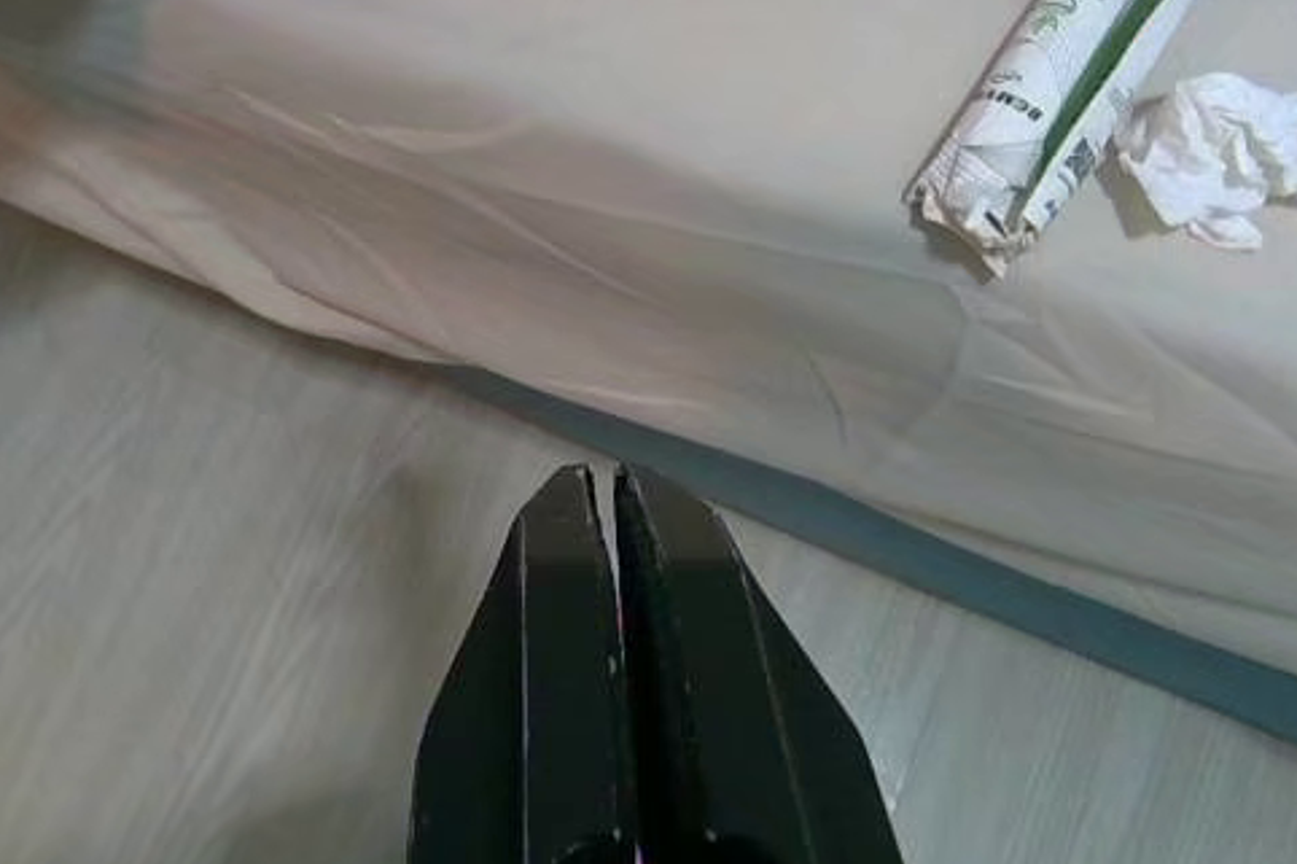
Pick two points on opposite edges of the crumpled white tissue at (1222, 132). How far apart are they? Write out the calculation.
Real span ≈ 3.7 cm
Edges: (1188, 79), (1269, 206)
Apparent span = √((1269 - 1188)² + (206 - 79)²) = 151 px
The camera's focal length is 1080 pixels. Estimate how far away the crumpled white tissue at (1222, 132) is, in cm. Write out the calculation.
Distance from the camera = focal length · real span / apparent span = 1080 · 3.7 / 151 = 26.5 cm
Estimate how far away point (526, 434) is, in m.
0.72
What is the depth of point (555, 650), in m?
0.07
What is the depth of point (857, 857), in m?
0.07
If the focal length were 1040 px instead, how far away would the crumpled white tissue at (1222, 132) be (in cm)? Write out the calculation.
Distance from the camera = focal length · real span / apparent span = 1040 · 3.7 / 151 = 25.5 cm
